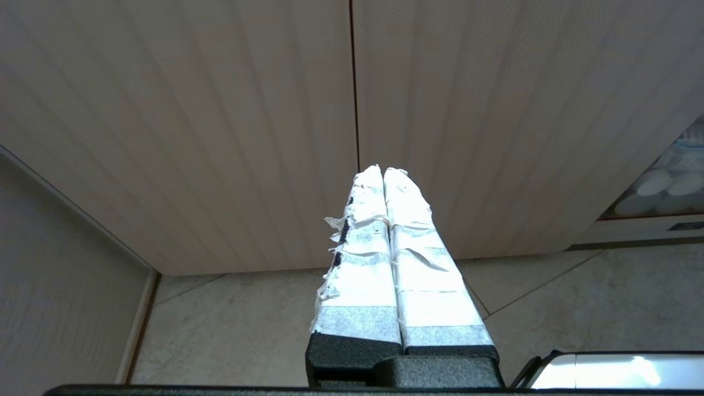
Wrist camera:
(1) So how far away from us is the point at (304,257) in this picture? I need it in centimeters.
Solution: It's about 67.2 centimeters away.
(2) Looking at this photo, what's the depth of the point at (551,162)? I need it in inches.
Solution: 18.5 inches or so.
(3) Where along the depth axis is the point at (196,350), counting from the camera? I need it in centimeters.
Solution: 67.9 centimeters, roughly.
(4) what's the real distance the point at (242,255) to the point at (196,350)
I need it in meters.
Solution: Around 0.210 meters, point to point.
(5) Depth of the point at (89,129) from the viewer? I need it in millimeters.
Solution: 388 millimeters or so.
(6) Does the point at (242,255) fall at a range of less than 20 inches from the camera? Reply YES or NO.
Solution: NO
